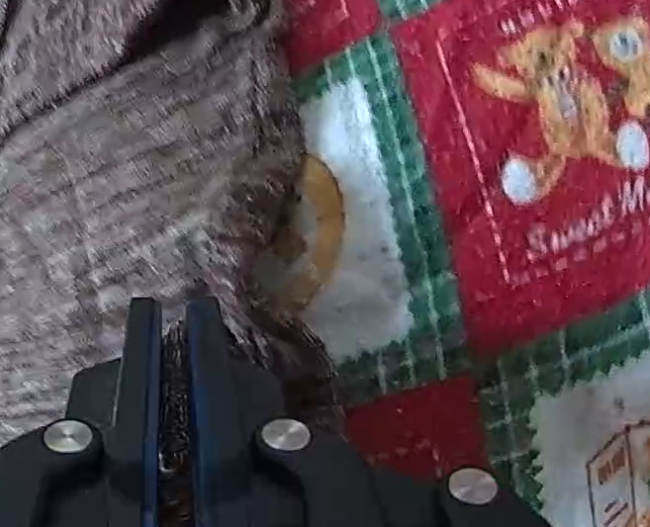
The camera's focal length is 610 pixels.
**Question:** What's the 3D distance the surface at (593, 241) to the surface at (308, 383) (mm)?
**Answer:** 70 millimeters

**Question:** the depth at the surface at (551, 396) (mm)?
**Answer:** 122 millimeters

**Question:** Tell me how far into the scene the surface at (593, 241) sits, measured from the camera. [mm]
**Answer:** 126 millimeters

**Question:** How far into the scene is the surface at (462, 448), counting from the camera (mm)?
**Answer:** 128 millimeters

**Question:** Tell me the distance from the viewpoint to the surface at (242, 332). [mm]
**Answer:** 143 millimeters

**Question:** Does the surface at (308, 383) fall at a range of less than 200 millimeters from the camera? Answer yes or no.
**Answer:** yes

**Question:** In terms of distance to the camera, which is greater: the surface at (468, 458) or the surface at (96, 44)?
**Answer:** the surface at (96, 44)

